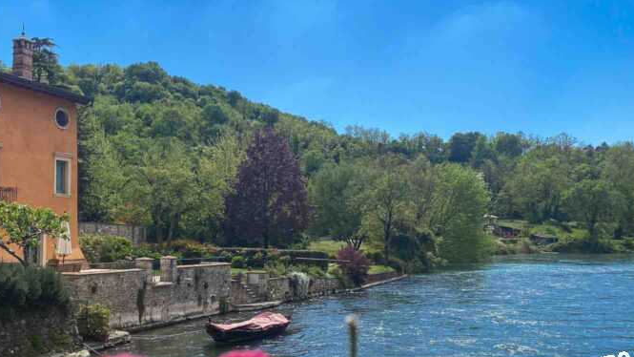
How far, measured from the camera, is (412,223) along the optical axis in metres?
60.8

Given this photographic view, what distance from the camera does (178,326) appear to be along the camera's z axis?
26.4m

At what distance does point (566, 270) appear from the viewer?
50947 mm

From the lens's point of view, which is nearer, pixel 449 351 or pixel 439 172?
pixel 449 351

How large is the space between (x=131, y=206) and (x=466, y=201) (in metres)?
38.3

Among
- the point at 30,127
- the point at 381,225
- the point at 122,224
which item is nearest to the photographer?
the point at 30,127

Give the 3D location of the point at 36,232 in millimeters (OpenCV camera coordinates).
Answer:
(-9411, 1797, 20879)

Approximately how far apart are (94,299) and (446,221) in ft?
166

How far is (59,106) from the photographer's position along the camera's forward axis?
27.6m

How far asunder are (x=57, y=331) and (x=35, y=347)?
1047mm

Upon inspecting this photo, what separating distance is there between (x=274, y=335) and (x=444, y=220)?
47.3 m

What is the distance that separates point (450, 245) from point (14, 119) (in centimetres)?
5001

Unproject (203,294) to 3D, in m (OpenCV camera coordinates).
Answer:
(-5.29, 5.40, 29.49)

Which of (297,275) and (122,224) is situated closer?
(297,275)

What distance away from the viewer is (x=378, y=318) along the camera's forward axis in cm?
2812

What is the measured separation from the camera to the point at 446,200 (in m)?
69.1

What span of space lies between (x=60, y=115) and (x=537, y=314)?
73.0ft

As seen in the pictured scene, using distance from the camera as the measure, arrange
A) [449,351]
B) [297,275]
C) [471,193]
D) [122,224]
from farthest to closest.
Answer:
[471,193]
[122,224]
[297,275]
[449,351]

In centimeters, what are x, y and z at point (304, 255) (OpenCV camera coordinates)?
(-91, 557, 4655)

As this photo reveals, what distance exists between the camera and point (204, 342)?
2295 cm

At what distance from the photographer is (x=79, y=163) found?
46.3 m

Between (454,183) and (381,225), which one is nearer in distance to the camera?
(381,225)

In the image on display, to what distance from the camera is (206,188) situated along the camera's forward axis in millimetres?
49075
